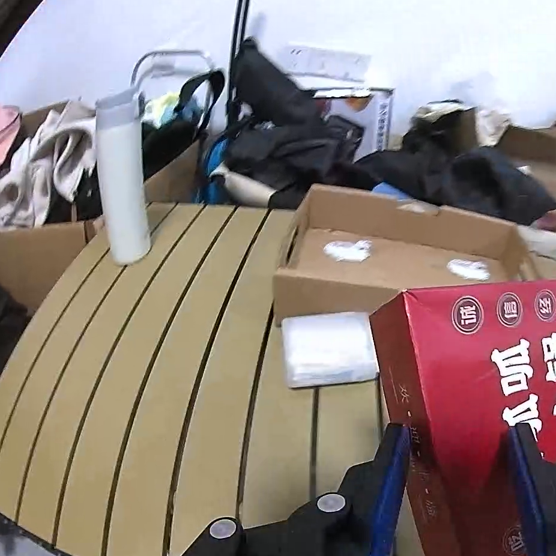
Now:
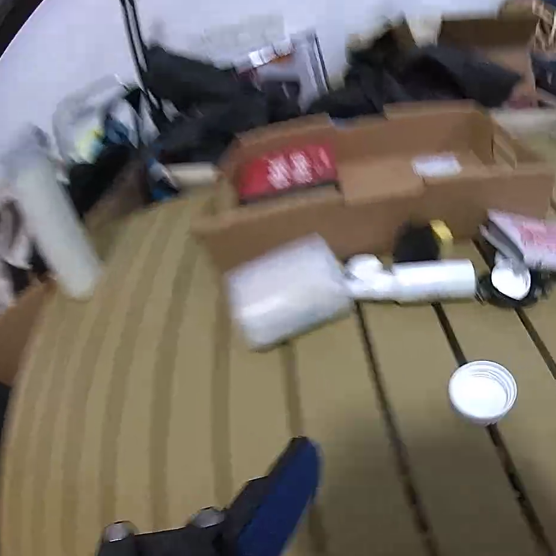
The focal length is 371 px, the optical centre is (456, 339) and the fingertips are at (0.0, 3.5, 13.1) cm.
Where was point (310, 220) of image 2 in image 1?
[360, 295]
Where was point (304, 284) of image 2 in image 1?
[344, 348]
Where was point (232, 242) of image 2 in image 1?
[295, 293]
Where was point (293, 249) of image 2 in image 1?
[342, 317]
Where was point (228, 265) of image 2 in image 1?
[288, 313]
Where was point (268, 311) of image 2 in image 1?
[311, 363]
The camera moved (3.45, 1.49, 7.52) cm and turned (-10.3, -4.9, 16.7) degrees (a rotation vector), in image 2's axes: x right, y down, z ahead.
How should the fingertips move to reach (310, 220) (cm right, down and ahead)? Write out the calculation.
Match in image 1: (360, 295)
Lens distortion: too large to triangulate
Depth ≈ 25.9 cm
Right of the camera ≈ -11.3 cm
Down from the camera ≈ -9.2 cm
Offset = (right, down, depth) − fingertips = (-11.3, -9.2, 25.9) − (0.0, 3.5, 13.1) = (-11.3, -12.7, 12.8) cm
Between the fingers? no
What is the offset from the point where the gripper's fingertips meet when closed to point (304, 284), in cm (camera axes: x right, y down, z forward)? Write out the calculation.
Match in image 1: (344, 348)
Lens distortion: too large to triangulate
Depth ≈ 23.6 cm
Right of the camera ≈ -10.4 cm
Down from the camera ≈ -3.8 cm
Offset = (right, down, depth) − fingertips = (-10.4, -3.8, 23.6) − (0.0, 3.5, 13.1) = (-10.4, -7.3, 10.5) cm
Between the fingers? no
